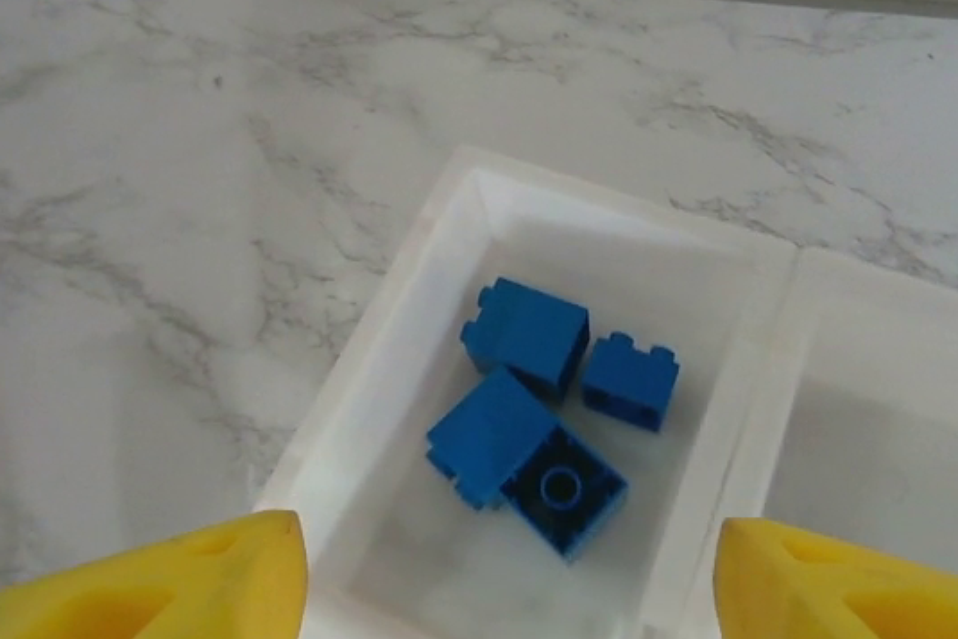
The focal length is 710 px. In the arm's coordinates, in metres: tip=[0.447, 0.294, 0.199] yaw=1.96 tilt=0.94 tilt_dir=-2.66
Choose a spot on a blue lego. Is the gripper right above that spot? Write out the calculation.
Blue lego: at (627, 382)
Going straight down, the gripper lands at: (576, 623)
Offset right in the picture ≈ 0.023 m
Offset up in the picture ≈ 0.076 m
Picture right, in the arm's axes = (cos(yaw), sin(yaw)) = (cos(1.96), sin(1.96)) = (-0.379, 0.925)
Picture up, in the arm's axes = (-sin(yaw), cos(yaw)) = (-0.925, -0.379)
Move = offset right × picture right + offset up × picture up = 0.023 × (-0.379, 0.925) + 0.076 × (-0.925, -0.379) = (-0.079, -0.008) m
Goal = tip + move = (0.447, 0.294) + (-0.079, -0.008) = (0.368, 0.286) m
Distance to move = √((-0.079)² + (-0.008)²) = 0.079 m
Lined up (within 0.02 m)? 0.079 ≥ 0.02, so no
